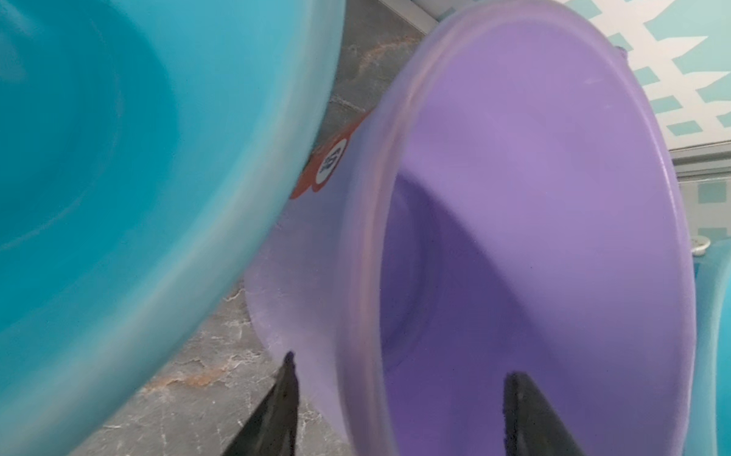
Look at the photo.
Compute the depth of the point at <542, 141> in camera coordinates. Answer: 20.2 cm
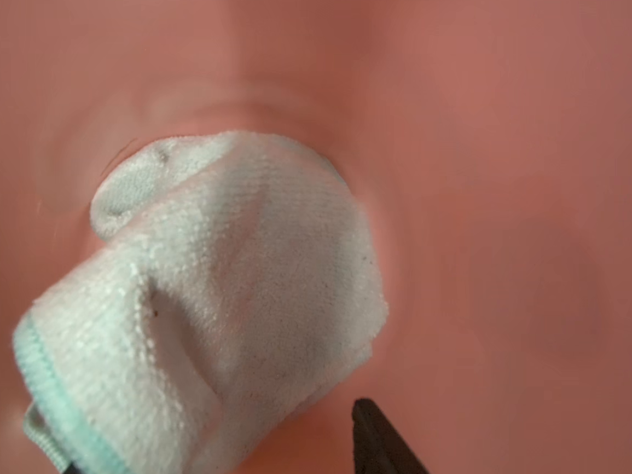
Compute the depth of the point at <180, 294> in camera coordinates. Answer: 8.3 cm
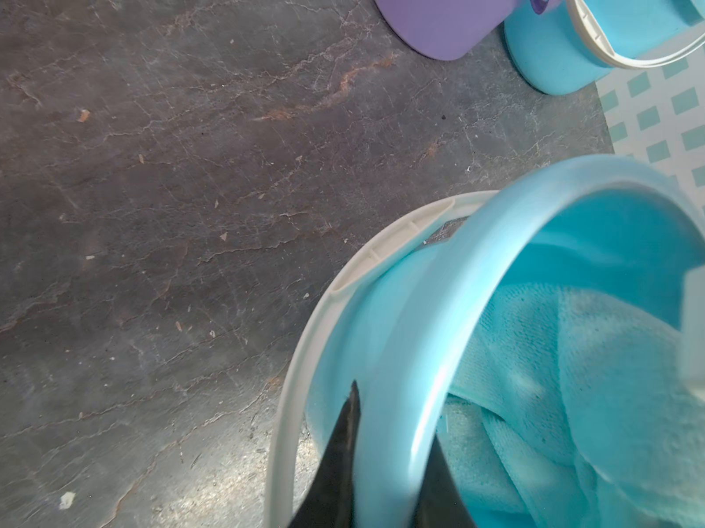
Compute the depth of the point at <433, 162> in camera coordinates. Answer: 32.5 cm
